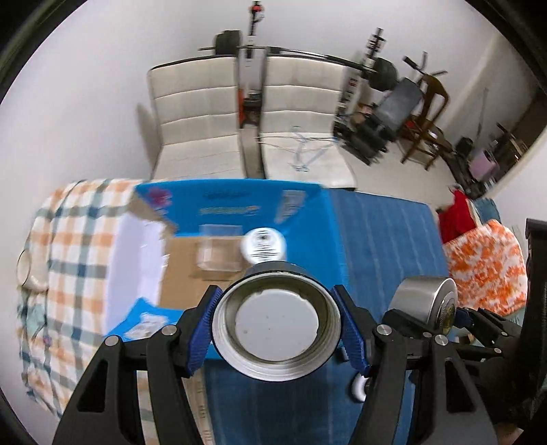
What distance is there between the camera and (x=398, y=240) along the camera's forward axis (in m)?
0.445

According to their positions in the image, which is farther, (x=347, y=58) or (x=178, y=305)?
(x=347, y=58)

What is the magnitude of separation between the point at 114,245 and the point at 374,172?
5.908 ft

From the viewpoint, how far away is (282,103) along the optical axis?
865 mm

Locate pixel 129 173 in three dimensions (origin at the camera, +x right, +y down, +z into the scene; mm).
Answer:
(-745, -302, 854)

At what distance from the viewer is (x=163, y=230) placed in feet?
1.181

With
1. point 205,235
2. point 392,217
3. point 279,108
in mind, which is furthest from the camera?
point 279,108

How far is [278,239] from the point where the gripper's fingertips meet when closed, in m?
0.228

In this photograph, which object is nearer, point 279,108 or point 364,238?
point 364,238

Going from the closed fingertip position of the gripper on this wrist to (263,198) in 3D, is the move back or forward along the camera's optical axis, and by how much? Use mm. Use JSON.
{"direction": "forward", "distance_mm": 214}

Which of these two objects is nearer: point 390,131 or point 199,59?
point 199,59

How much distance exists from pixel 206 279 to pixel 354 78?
2049 millimetres

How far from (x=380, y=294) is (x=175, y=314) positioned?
1.299 feet

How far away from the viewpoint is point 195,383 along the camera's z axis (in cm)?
27.3

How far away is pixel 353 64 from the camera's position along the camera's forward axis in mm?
1223

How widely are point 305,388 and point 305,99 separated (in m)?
1.086

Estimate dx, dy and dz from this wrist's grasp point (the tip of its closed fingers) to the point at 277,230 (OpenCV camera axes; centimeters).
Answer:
(0.5, -3.8, 26.6)

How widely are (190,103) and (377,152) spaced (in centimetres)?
145.1

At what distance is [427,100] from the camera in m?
1.180

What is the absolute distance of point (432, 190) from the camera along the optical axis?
164.9cm

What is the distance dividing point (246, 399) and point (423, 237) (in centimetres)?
55.8

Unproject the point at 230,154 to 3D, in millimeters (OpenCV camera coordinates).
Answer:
(-205, -358, 903)

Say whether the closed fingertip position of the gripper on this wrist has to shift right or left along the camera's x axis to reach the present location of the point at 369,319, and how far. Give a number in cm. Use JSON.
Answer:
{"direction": "right", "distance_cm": 4.3}

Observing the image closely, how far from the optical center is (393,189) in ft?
5.049

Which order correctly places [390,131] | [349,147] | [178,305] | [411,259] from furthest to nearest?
[349,147]
[390,131]
[411,259]
[178,305]

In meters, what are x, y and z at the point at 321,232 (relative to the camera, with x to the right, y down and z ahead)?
(0.072, 0.000, 0.322)

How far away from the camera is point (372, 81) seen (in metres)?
1.323
